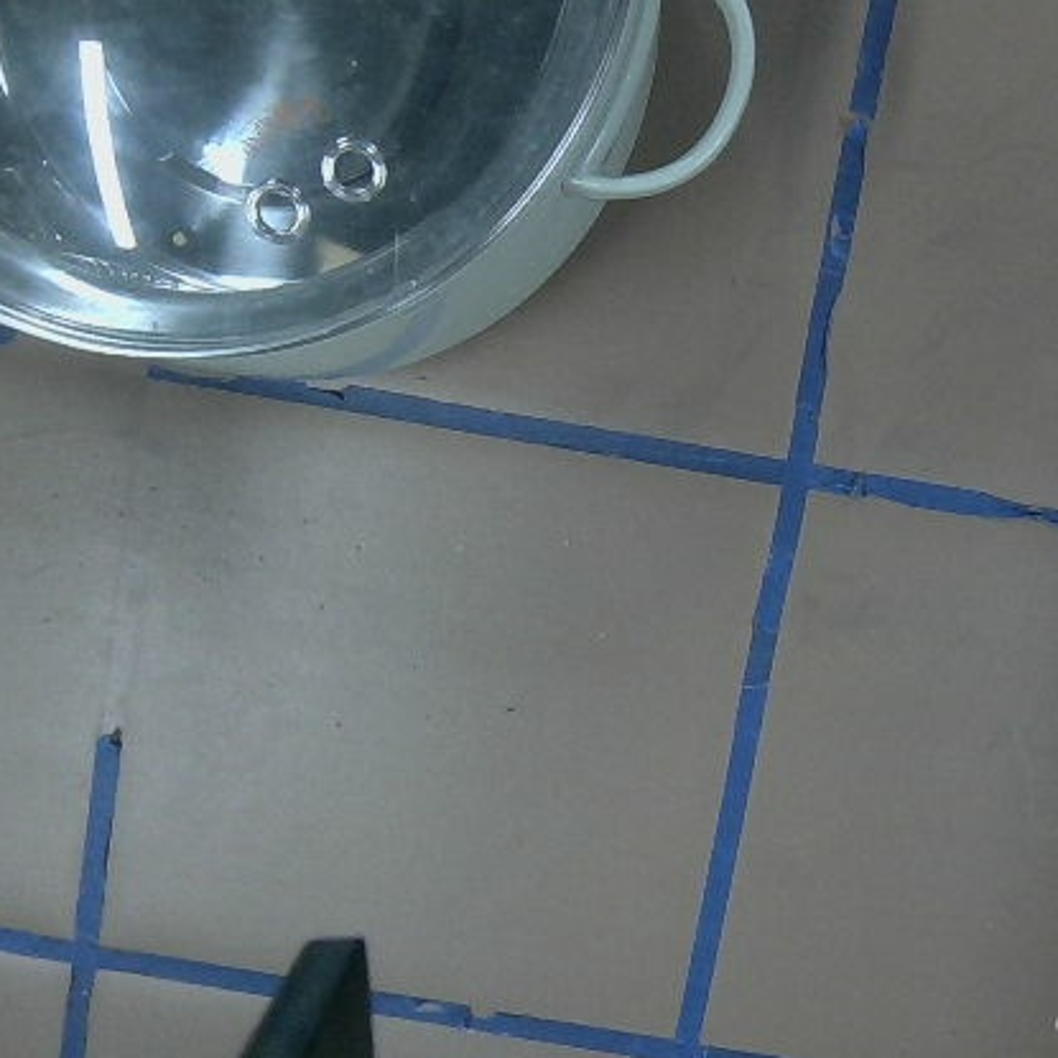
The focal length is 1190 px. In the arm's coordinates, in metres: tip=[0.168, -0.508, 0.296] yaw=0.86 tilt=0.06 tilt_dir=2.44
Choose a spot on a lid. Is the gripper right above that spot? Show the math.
Lid: at (146, 133)
Spot straight below the gripper: (669, 634)
Offset right in the image ≈ -0.159 m
Offset up in the image ≈ 0.172 m
Image right, in the arm's axes = (cos(yaw), sin(yaw)) = (cos(0.86), sin(0.86)) = (0.652, 0.758)
Image up, in the arm's axes = (-sin(yaw), cos(yaw)) = (-0.758, 0.652)
Move = offset right * image right + offset up * image up = -0.159 * (0.652, 0.758) + 0.172 * (-0.758, 0.652) = (-0.234, -0.008) m
Target = tip + move = (0.168, -0.508) + (-0.234, -0.008) = (-0.066, -0.516) m
Length of the move = sqrt((-0.234)^2 + (-0.008)^2) = 0.234 m
Lined up (within 0.02 m)? 0.234 >= 0.02, so no
